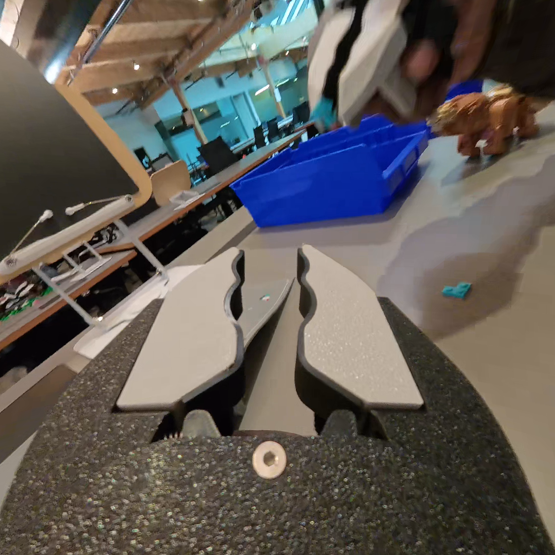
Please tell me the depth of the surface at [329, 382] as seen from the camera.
I'd say 6.8cm.
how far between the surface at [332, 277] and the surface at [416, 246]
Close to 24.1cm.
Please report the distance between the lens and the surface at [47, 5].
Around 270.0cm.
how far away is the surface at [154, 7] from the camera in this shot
446.3cm.
